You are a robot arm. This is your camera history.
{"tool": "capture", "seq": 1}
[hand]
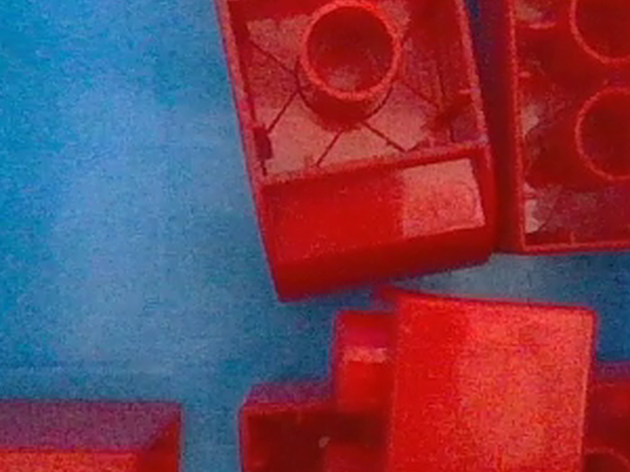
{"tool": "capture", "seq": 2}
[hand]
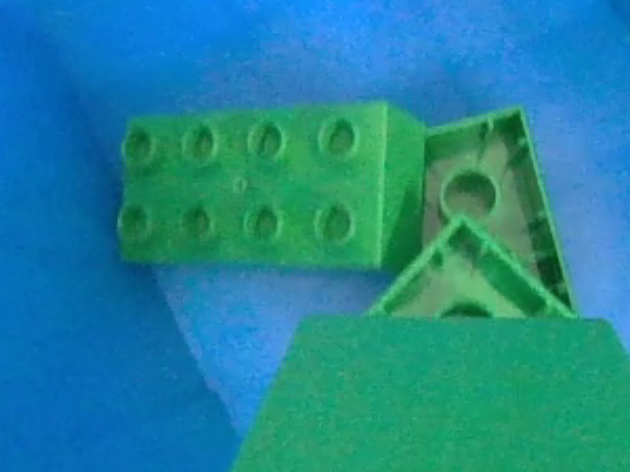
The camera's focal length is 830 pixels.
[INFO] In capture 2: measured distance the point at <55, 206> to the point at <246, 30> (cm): 6.6
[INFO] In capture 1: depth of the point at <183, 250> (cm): 13.0
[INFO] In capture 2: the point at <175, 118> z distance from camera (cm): 17.7
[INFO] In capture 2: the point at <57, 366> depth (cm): 13.8
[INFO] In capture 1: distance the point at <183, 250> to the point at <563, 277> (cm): 6.0
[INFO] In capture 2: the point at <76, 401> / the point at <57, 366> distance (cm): 0.6
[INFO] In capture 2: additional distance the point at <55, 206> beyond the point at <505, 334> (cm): 8.8
